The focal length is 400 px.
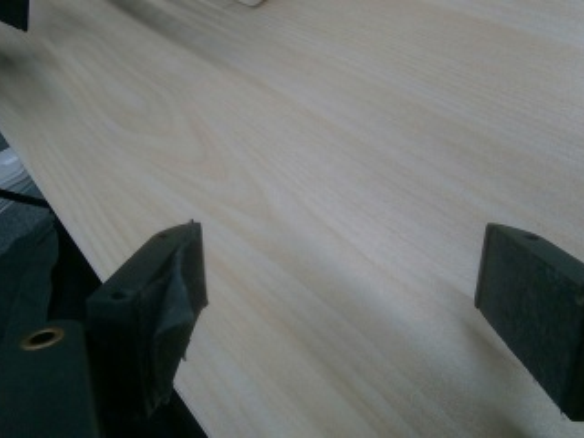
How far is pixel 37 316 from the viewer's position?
0.839 ft

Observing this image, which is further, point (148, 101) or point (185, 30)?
point (185, 30)

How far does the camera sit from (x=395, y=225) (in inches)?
5.35

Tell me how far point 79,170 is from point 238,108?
8.4cm

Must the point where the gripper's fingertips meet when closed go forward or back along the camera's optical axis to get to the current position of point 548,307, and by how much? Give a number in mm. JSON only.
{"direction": "back", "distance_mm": 42}

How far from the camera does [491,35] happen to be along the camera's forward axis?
166mm

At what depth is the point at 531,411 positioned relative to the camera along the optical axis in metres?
0.099

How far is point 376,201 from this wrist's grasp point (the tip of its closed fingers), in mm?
38

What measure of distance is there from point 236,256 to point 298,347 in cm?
4.2

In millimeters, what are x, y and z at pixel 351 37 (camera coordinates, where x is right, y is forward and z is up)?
(29, 190, 88)

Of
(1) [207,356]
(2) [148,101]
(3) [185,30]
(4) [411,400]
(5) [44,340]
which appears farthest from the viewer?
(3) [185,30]

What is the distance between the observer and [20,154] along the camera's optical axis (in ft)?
0.711

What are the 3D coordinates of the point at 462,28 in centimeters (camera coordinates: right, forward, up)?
(7.6, 17.3, 8.5)

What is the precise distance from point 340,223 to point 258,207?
0.111ft

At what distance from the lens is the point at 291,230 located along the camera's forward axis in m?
0.146

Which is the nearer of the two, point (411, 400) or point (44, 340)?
point (44, 340)

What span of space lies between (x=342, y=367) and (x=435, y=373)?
27 millimetres

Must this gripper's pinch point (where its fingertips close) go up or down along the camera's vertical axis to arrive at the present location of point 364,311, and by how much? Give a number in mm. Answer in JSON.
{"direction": "down", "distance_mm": 23}

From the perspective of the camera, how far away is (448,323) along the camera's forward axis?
116 millimetres

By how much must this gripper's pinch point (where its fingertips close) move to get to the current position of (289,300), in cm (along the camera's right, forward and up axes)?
(-1.3, 2.1, -2.1)

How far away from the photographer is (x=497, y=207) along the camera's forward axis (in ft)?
0.422

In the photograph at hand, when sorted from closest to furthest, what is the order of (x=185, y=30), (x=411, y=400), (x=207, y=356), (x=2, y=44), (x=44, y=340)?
(x=44, y=340), (x=411, y=400), (x=207, y=356), (x=185, y=30), (x=2, y=44)

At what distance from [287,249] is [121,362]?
0.083m

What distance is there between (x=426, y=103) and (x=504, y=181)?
0.152 ft

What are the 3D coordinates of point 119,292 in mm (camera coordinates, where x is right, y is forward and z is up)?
(-28, 66, -12)

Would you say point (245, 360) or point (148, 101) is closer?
point (245, 360)

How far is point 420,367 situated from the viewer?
0.112 meters
